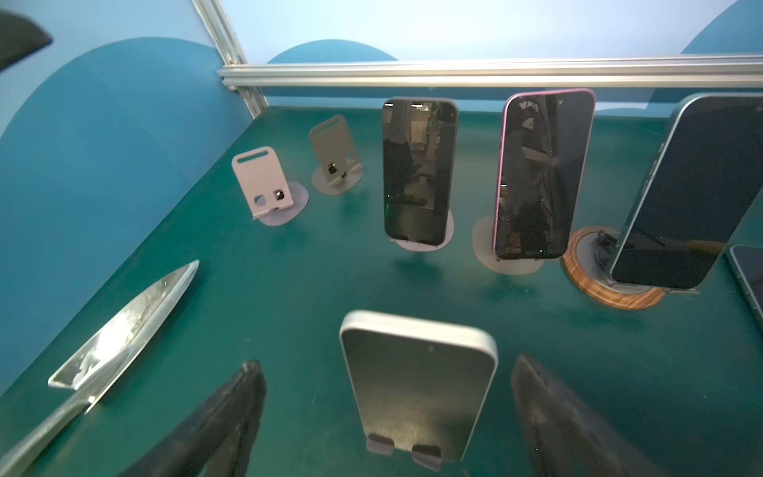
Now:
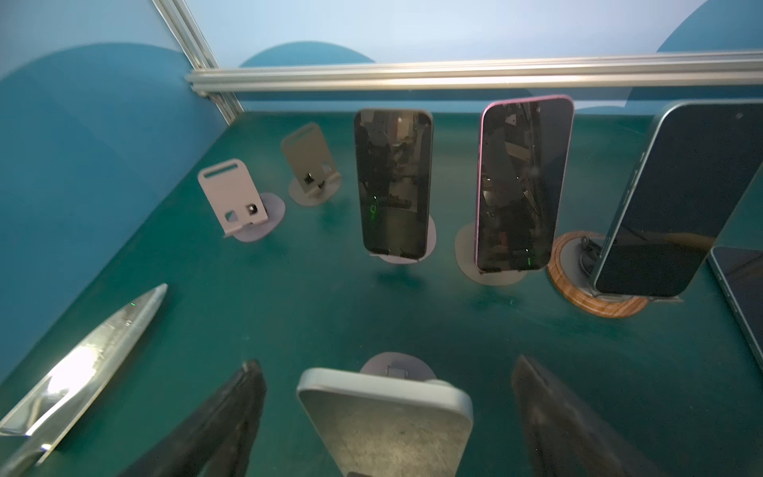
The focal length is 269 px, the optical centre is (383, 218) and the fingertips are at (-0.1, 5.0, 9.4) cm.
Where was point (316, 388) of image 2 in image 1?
[358, 328]
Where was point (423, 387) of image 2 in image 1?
[453, 331]
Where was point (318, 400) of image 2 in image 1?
[357, 341]
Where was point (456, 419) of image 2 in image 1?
[482, 361]
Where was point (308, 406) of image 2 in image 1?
[347, 349]
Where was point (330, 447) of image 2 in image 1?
[360, 398]
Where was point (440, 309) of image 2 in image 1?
[457, 296]
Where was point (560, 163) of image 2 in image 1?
[580, 154]
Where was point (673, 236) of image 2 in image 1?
[690, 228]
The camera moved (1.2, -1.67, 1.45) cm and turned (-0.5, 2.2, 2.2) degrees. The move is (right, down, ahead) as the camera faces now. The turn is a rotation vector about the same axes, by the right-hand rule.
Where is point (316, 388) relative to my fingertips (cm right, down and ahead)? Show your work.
In image 1: (358, 328)
Lens distortion: small
With the camera's turn undone = (358, 328) rotated by (0.5, -2.2, -2.2) degrees = (352, 327)
Shift in y = 327 − 388 = -61 px
Pixels from centre = 327 − 218 = 109 px
Depth = (focal length × move down − pixels from centre × move ahead) ÷ shift = (269 × (-1.67) − 109 × 1.45) ÷ (-61) = (-449.23 − 158.05) ÷ (-61) = -607.28 ÷ (-61) = 10.0 cm
Right of the camera ≈ -2.5 cm
Down from the camera ≈ 5.9 cm
Offset = (right, down, depth) − fingertips = (-2.5, 5.9, 10.0) − (-0.1, 5.0, 9.4) = (-2.4, 0.9, 0.6) cm
If I closed now, would that point be between the fingertips? maybe
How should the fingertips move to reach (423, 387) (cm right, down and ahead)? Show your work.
In image 1: (453, 331)
Lens distortion: small
With the camera's turn undone = (453, 331) rotated by (0.5, -2.2, -2.2) degrees = (446, 325)
Shift in y = 325 − 387 = -62 px
Pixels from centre = 325 − 218 = 107 px
Depth = (focal length × move down − pixels from centre × move ahead) ÷ shift = (269 × (-1.67) − 107 × 1.45) ÷ (-62) = (-449.23 − 155.15) ÷ (-62) = -604.38 ÷ (-62) = 9.7 cm
Right of the camera ≈ 1.5 cm
Down from the camera ≈ 5.8 cm
Offset = (right, down, depth) − fingertips = (1.5, 5.8, 9.7) − (-0.1, 5.0, 9.4) = (1.6, 0.8, 0.3) cm
If I closed now, would that point be between the fingertips? yes
